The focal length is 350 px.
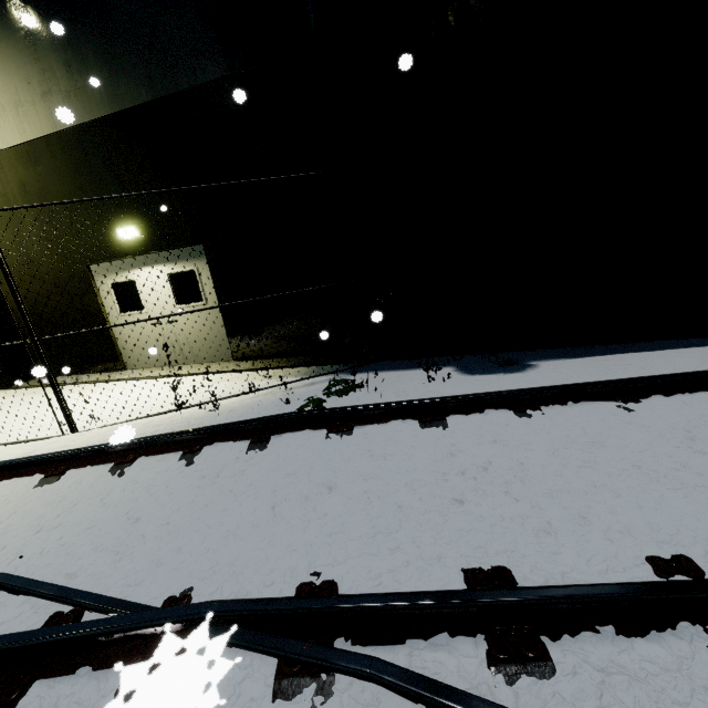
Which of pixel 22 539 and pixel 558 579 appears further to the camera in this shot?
pixel 22 539

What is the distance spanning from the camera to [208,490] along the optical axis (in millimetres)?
2984

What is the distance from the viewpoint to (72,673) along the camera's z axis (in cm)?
169

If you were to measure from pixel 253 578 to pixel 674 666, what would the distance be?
76.2 inches

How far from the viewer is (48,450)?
14.0 ft

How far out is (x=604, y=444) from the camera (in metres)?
2.76

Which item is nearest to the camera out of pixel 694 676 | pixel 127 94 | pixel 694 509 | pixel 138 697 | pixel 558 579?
pixel 138 697

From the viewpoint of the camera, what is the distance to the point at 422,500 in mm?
2473

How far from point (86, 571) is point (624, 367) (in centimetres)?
529

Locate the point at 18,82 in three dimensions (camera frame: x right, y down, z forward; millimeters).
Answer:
(-6454, -5220, 6805)

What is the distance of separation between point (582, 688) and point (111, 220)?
30.4 ft

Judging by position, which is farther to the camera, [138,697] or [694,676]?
[694,676]

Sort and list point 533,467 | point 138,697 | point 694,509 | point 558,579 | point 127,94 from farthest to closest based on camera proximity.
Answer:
point 127,94, point 533,467, point 694,509, point 558,579, point 138,697

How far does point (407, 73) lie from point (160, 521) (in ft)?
21.4

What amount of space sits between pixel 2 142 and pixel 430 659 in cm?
1107

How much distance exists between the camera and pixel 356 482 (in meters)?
2.77

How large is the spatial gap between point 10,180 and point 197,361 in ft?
17.8

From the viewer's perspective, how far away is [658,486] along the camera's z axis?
2.28m

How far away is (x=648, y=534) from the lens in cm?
193

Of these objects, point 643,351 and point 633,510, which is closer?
point 633,510

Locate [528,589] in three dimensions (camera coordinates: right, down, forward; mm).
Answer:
(775, 1046, 1575)

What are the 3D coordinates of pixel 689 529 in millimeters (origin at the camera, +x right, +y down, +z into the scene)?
(1828, 955, 1928)

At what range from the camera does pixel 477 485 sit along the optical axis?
251 centimetres
